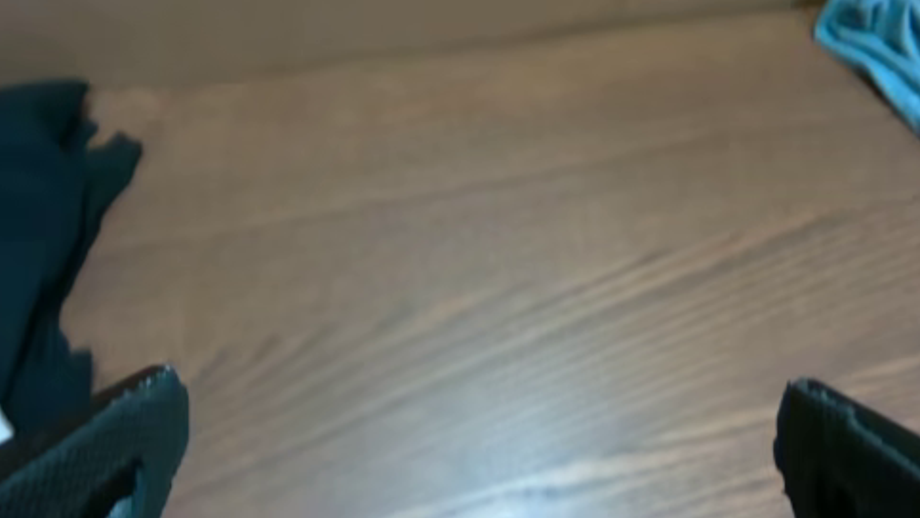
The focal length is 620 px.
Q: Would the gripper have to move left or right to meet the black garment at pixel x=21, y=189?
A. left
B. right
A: A
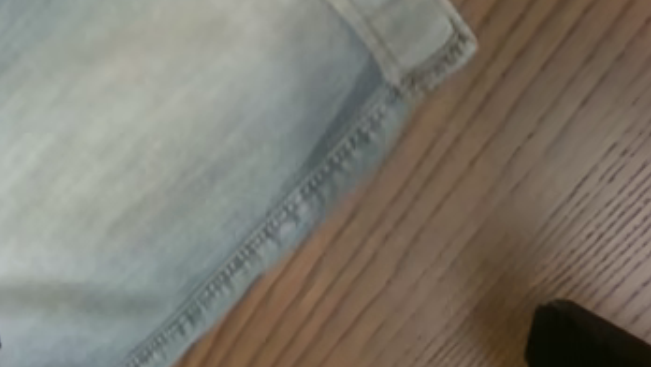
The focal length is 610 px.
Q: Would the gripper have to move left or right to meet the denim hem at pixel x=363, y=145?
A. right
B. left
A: A
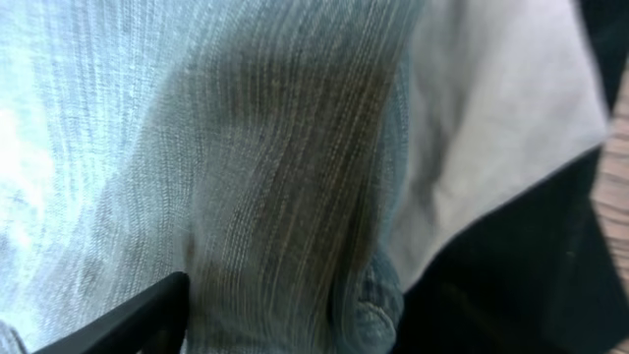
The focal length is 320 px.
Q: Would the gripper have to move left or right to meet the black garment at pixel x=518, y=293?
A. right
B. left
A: A
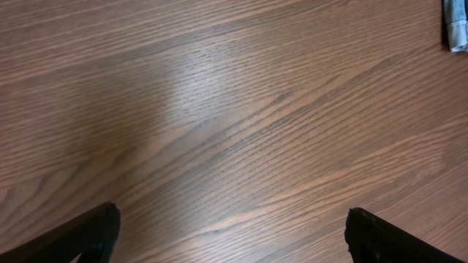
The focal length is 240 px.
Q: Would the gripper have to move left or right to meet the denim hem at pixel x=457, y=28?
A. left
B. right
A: B
